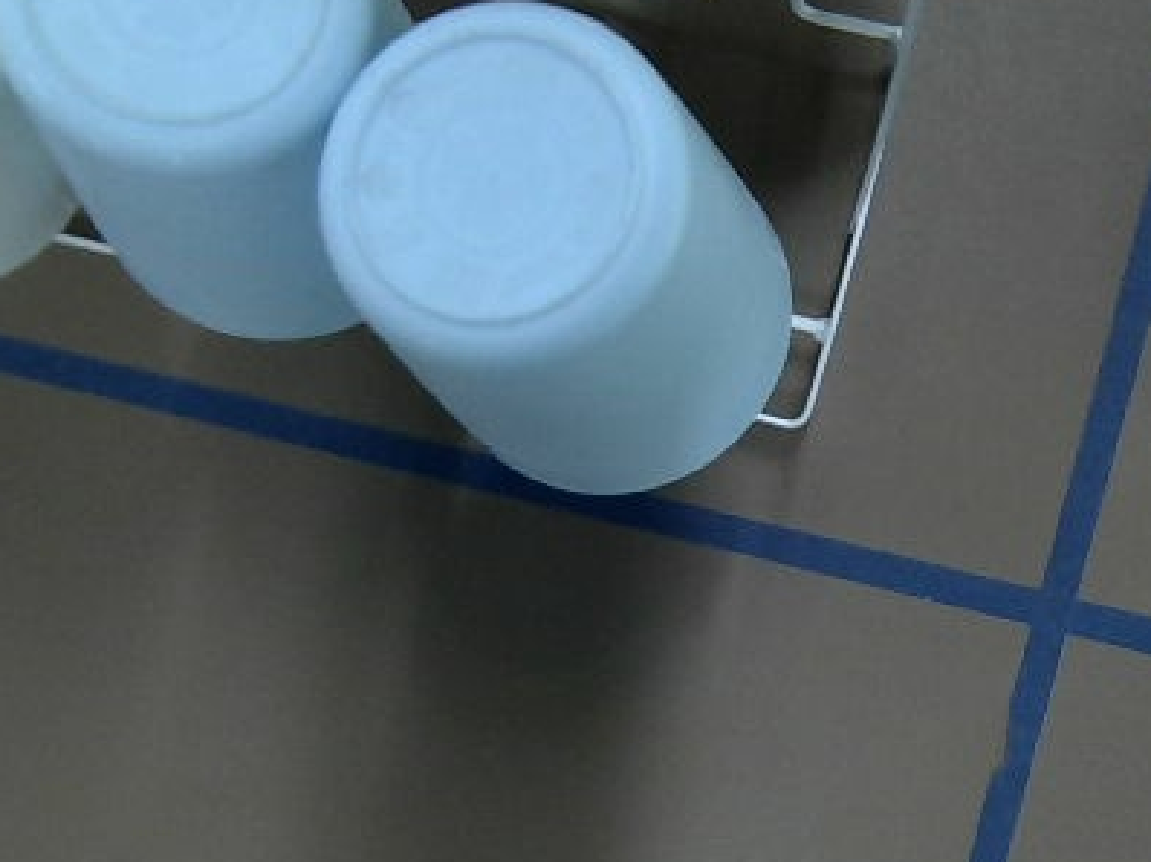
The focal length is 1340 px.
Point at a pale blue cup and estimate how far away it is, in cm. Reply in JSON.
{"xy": [542, 232], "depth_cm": 19.2}
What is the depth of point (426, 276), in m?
0.193
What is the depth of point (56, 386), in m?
0.361
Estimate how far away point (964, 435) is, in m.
0.355
